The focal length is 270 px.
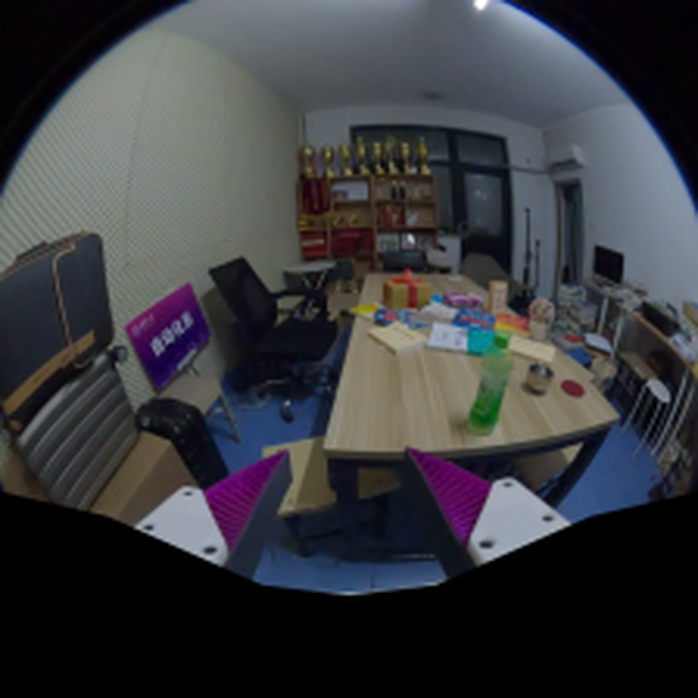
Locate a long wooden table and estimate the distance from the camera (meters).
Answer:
(422, 400), 0.634 meters

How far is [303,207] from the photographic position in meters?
3.164

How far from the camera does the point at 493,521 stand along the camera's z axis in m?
0.068

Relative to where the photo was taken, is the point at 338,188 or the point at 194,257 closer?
the point at 194,257

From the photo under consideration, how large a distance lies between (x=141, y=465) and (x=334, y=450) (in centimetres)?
71.4

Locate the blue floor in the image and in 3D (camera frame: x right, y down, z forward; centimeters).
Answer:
[328,568], at (-8.4, 84.8, 77.6)

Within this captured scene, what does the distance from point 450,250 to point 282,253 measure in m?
2.190

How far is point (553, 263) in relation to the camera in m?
3.199

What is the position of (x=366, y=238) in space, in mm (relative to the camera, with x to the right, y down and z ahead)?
(199, -1411, 3327)

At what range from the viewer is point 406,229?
3.259 m

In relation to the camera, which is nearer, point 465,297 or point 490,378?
point 490,378

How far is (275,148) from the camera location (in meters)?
2.236

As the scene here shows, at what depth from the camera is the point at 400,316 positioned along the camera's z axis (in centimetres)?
111.5

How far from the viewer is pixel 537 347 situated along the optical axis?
804 mm

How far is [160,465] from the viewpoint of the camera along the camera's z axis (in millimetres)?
691

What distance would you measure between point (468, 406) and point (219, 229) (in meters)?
1.926

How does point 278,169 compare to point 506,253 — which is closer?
point 278,169

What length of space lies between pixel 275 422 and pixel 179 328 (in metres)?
0.818

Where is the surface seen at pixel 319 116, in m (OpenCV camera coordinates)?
(-0.432, -3.183, 2.692)
